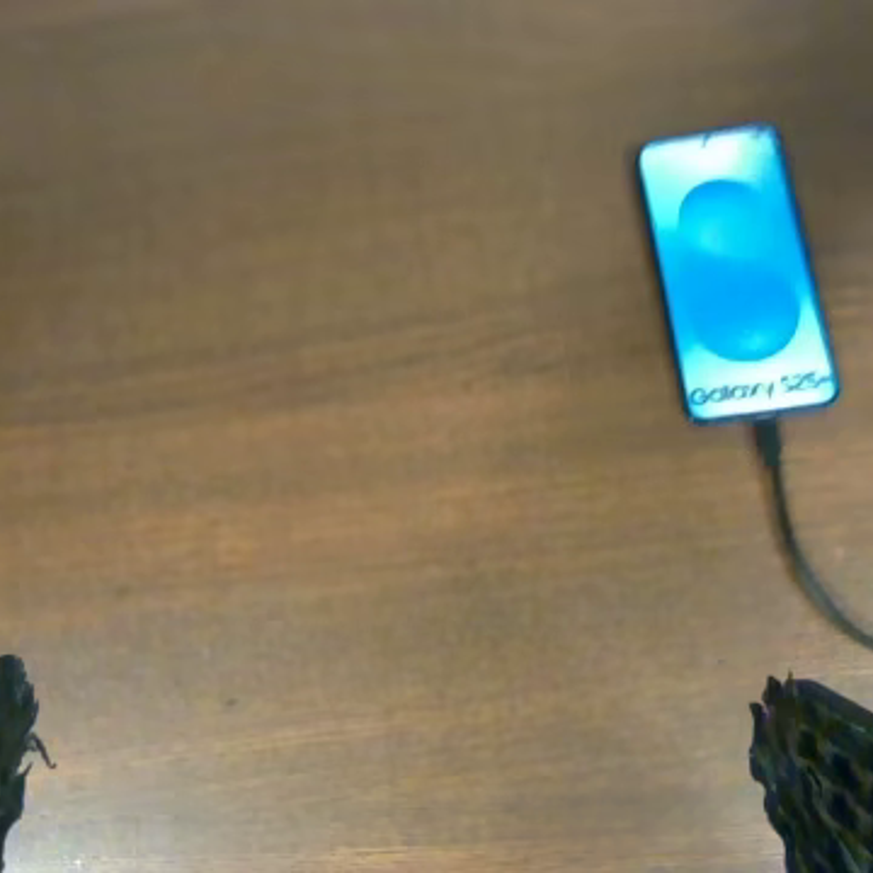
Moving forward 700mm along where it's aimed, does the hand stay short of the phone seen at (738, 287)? no
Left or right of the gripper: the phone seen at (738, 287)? right
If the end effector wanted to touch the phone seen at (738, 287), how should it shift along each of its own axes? 170mm right / 36mm down / 328mm forward
